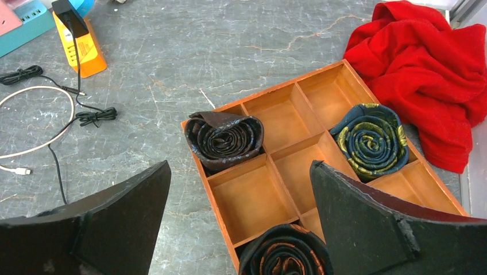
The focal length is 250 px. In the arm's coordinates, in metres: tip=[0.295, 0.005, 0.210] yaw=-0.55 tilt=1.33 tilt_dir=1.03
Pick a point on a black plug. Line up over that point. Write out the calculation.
Black plug: at (68, 15)
Where the gripper would land: (246, 214)
Error right in the image ≈ -0.284 m
Error up in the image ≈ 0.301 m
Image right, in the arm's axes = (cos(yaw), sin(yaw)) = (cos(-0.55), sin(-0.55)) = (0.853, -0.523)
Image up, in the arm's axes = (-sin(yaw), cos(yaw)) = (0.523, 0.853)
Move = error right × image right + error up × image up = -0.284 × (0.853, -0.523) + 0.301 × (0.523, 0.853) = (-0.085, 0.405) m
New position = tip + move = (0.295, 0.005) + (-0.085, 0.405) = (0.210, 0.410) m
Distance to move = √((-0.085)² + 0.405²) = 0.414 m
Lined up already (within 0.02 m)? 0.414 ≥ 0.02, so no
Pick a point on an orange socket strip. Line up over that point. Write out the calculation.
Orange socket strip: at (92, 59)
Where the gripper would land: (246, 214)
Error right in the image ≈ -0.257 m
Error up in the image ≈ 0.247 m
Image right, in the arm's axes = (cos(yaw), sin(yaw)) = (cos(-0.55), sin(-0.55)) = (0.853, -0.523)
Image up, in the arm's axes = (-sin(yaw), cos(yaw)) = (0.523, 0.853)
Move = error right × image right + error up × image up = -0.257 × (0.853, -0.523) + 0.247 × (0.523, 0.853) = (-0.090, 0.345) m
New position = tip + move = (0.295, 0.005) + (-0.090, 0.345) = (0.205, 0.350) m
Distance to move = √((-0.090)² + 0.345²) = 0.357 m
Lined up already (within 0.02 m)? 0.357 ≥ 0.02, so no
